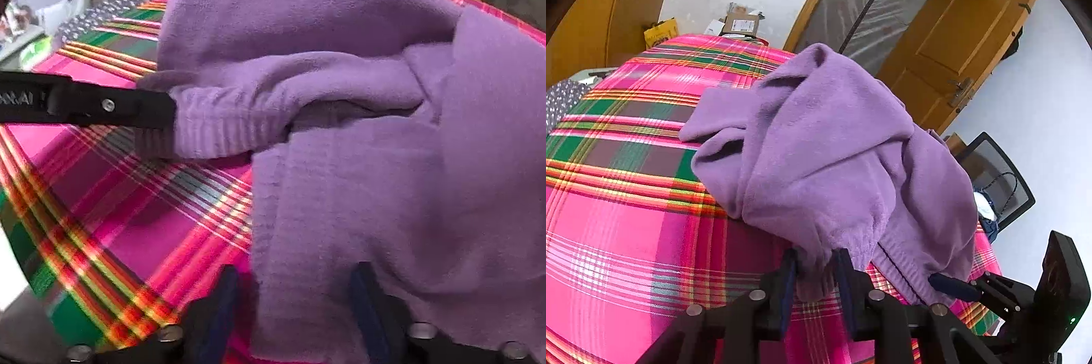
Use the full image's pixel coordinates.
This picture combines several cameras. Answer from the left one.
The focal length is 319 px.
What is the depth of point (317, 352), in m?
0.10
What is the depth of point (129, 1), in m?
0.57
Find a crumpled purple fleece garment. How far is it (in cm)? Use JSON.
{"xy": [403, 144], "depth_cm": 17.6}
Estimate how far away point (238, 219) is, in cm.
15.1
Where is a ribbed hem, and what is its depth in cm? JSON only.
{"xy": [219, 134], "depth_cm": 16.1}
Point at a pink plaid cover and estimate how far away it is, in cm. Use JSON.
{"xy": [121, 206], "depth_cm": 15.4}
